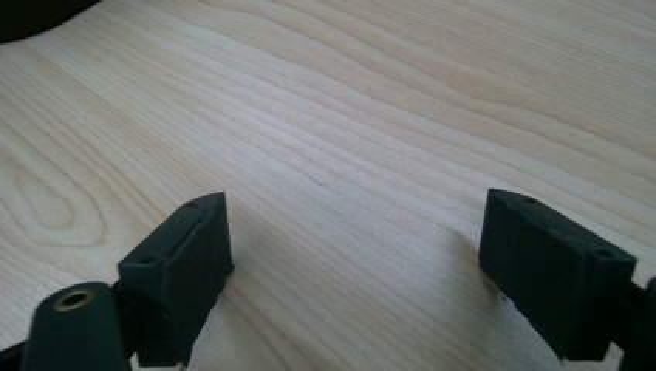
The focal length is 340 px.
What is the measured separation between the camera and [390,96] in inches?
5.38

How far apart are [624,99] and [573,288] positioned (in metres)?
0.120

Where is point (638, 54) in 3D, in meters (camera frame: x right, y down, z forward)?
(0.138, -0.058, 0.149)

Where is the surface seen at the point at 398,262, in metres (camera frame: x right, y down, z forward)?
(0.022, 0.024, 0.105)

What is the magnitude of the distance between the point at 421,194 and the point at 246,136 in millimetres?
67

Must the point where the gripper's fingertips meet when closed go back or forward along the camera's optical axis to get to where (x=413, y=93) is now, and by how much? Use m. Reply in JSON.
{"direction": "forward", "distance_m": 0.025}

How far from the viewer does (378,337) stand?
0.311ft

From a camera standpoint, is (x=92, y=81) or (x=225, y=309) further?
(x=92, y=81)

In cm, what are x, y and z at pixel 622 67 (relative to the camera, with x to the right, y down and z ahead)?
(12.8, -5.1, 14.5)

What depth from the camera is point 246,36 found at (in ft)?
0.507

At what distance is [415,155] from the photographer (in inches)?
4.84

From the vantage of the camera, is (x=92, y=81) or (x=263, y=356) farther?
(x=92, y=81)

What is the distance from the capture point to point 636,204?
11.4 cm

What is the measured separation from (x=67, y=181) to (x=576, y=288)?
0.150 meters

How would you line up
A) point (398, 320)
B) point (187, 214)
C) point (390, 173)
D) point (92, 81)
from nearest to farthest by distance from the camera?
point (187, 214)
point (398, 320)
point (390, 173)
point (92, 81)

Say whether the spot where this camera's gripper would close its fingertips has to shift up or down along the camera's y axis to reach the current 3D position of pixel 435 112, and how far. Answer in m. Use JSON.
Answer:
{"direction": "up", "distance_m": 0.036}

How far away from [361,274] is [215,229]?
4.7cm

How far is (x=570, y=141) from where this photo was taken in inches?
4.97

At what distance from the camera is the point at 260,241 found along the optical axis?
108 millimetres

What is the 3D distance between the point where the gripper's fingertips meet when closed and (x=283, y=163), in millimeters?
30

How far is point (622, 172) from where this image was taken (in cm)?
12.0

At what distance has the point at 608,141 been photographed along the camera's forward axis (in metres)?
0.126

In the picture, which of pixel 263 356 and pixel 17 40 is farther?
pixel 17 40

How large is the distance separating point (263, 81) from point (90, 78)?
0.244 feet

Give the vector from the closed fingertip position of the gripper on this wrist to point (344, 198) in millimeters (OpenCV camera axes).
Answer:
(-3, -2, 3)

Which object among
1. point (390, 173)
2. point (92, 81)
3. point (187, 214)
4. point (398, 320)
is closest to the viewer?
point (187, 214)

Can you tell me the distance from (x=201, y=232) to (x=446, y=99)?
10.8 cm
